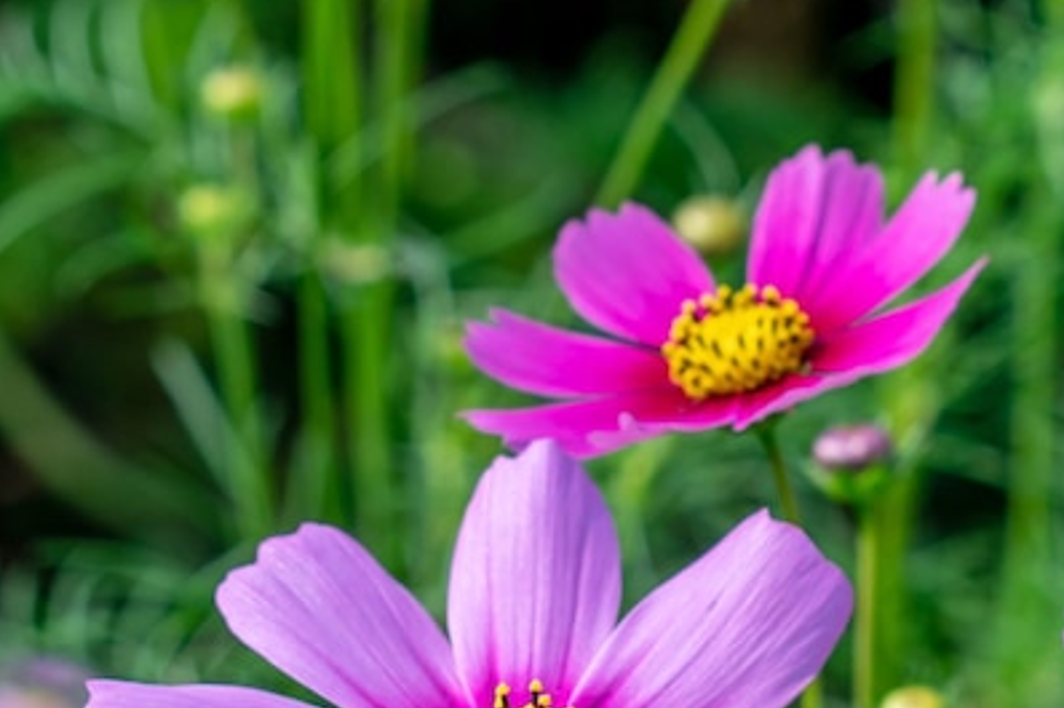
Prompt: How far from the camera would you say the spot at pixel (779,370) is?
A: 37.7 cm B: 5.7 cm C: 10.7 cm D: 20.1 cm
Response: A

Prompt: How far from the camera would you say the yellow flower center seen at (736,343) is?
A: 38.0 cm B: 23.8 cm
Response: A

Prompt: How far from the camera would you say the spot at pixel (696,362) is?
A: 38.1 cm B: 75.5 cm
Response: A

Prompt: How far from the camera would you say the spot at pixel (132,706) is?
A: 31.5 cm B: 15.6 cm C: 11.0 cm D: 22.2 cm
Response: A

Prompt: How far from the camera would you say the spot at pixel (693,695) is?
A: 21.4 cm B: 33.9 cm
Response: B

Prompt: Estimate the true distance between the spot at pixel (132,706) and the yellow flower center seen at (736,343).
A: 5.5 cm B: 8.9 cm
Response: B

